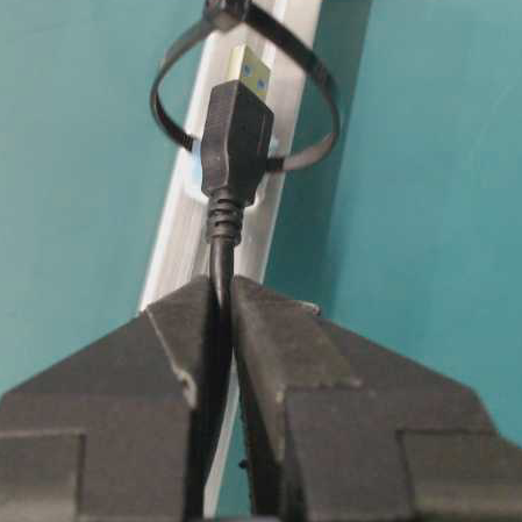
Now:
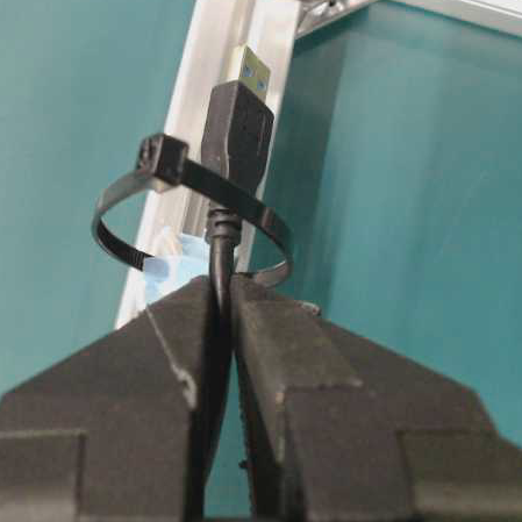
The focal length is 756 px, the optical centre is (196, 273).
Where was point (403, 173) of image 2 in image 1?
[434, 85]
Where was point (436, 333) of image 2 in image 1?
[465, 234]
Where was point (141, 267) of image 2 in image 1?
[190, 150]
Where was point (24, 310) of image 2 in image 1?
[74, 206]
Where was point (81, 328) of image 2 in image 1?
[128, 223]
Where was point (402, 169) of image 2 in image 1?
[433, 81]
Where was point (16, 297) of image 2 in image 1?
[66, 193]
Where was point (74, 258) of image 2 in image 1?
[121, 158]
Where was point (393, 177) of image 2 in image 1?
[424, 88]
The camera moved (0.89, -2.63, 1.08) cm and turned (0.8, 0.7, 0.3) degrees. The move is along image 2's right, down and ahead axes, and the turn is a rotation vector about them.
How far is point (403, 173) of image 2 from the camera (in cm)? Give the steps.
Match in image 1: (434, 85)
Lens distortion: small
Without the rotation = (434, 85) rotated by (-0.8, -0.7, -0.3) degrees = (422, 96)
Disparity in y = 96 - 173 = -77 px
Pixels from centre = 96 - 273 = -177 px
Depth = (focal length × move down - pixels from centre × move ahead) / disparity = (756 × (-2.63) - (-177) × 1.08) / (-77) = (-1988.28 - (-191.16)) / (-77) = -1797.12 / (-77) = 23.3 cm
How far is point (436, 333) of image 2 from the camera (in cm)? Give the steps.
Match in image 1: (465, 234)
Lens distortion: small
Without the rotation = (465, 234) rotated by (-0.8, -0.7, -0.3) degrees = (454, 243)
Disparity in y = 243 - 333 = -90 px
Pixels from centre = 243 - 273 = -30 px
Depth = (focal length × move down - pixels from centre × move ahead) / disparity = (756 × (-2.63) - (-30) × 1.08) / (-90) = (-1988.28 - (-32.4)) / (-90) = -1955.88 / (-90) = 21.7 cm
